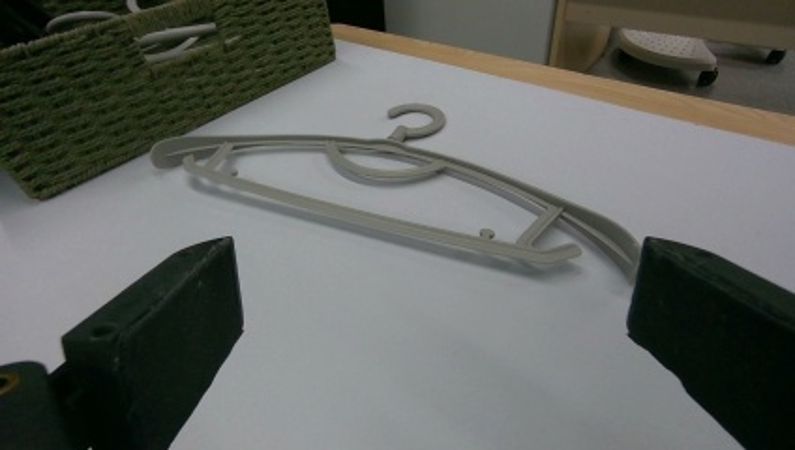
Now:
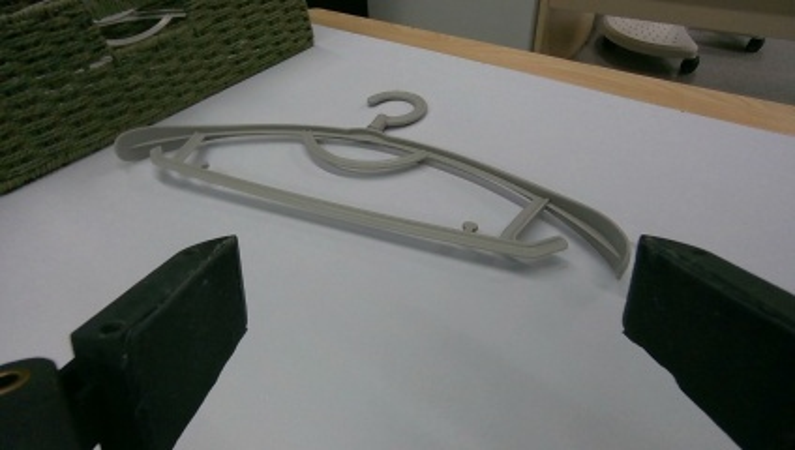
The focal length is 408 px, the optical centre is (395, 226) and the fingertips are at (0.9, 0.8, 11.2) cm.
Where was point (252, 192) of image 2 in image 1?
[278, 198]
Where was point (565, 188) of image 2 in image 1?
[579, 197]
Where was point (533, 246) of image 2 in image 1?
[548, 252]
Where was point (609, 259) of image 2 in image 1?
[621, 266]
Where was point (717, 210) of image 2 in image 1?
[728, 220]
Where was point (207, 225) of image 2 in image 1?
[234, 230]
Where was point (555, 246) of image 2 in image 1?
[570, 253]
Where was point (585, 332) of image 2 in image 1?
[597, 336]
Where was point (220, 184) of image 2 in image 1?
[248, 191]
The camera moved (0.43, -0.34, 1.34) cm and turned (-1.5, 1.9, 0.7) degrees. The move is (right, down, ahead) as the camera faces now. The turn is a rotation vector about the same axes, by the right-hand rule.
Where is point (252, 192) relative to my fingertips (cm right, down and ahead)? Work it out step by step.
Match in image 1: (278, 198)
Lens distortion: small
Corrected for the turn = (278, 198) rotated by (1.5, -1.9, -0.7) degrees = (263, 188)
Shift in x = 263 - 252 = 11 px
Pixels from centre = 263 - 395 = -132 px
Depth = (focal length * move right - pixels from centre * move ahead) / shift = (408 * 0.43 - (-132) * 1.34) / 11 = (175.44 - (-176.88)) / 11 = 352.32 / 11 = 32.0 cm
Right of the camera = (x - centre x) * depth / focal length = (252 - 395) * 32.0 / 408 = -11.2 cm
Down from the camera = (y - centre y) * depth / focal length = (192 - 226) * 32.0 / 408 = -2.7 cm
Offset = (right, down, depth) - fingertips = (-11.2, -2.7, 32.0) - (0.9, 0.8, 11.2) = (-12.1, -3.5, 20.8) cm
Would the fingertips close on that exact spot? no
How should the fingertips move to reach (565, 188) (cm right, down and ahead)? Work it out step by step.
Match in image 1: (579, 197)
Lens distortion: small
Corrected for the turn = (579, 197) rotated by (1.5, -1.9, -0.7) degrees = (563, 185)
Shift in y = 185 - 188 = -3 px, too small to triangulate
Depth by eye: about 30.0 cm
Right of the camera = (x - centre x) * depth / focal length = (565 - 395) * 30.0 / 408 = 12.5 cm
Down from the camera = (y - centre y) * depth / focal length = (188 - 226) * 30.0 / 408 = -2.8 cm
Offset = (right, down, depth) - fingertips = (12.5, -2.8, 30.0) - (0.9, 0.8, 11.2) = (11.6, -3.6, 18.8) cm
Would the fingertips close on that exact spot? no
